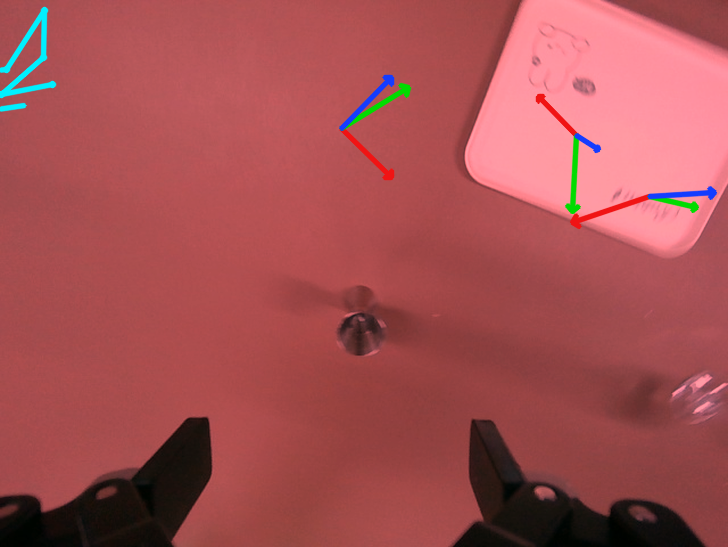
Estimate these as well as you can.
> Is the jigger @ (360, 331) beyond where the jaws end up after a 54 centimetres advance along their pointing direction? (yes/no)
No.
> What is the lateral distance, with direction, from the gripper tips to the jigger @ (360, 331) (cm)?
Right by 0.3 centimetres.
